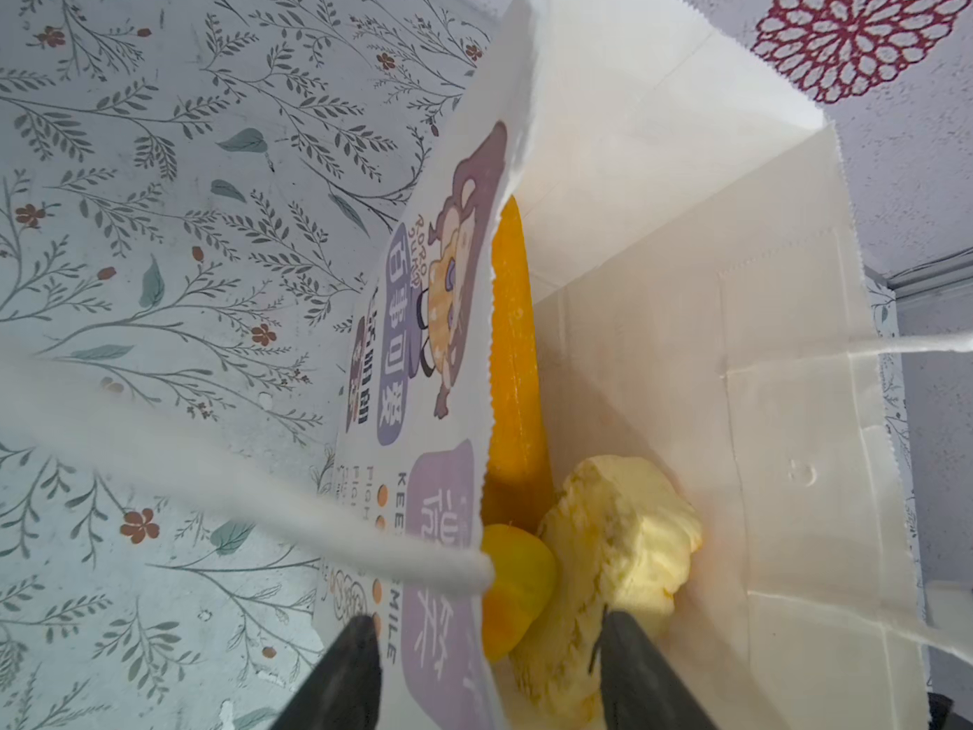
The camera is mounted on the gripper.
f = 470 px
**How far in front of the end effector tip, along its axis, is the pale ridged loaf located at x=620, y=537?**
0.060 metres in the pointing direction.

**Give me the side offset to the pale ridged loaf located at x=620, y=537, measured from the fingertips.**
Probably 0.044 metres to the right.

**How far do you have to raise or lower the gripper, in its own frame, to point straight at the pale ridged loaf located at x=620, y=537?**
You'd move 0.034 metres down.

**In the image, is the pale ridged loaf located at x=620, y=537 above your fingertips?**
Yes.

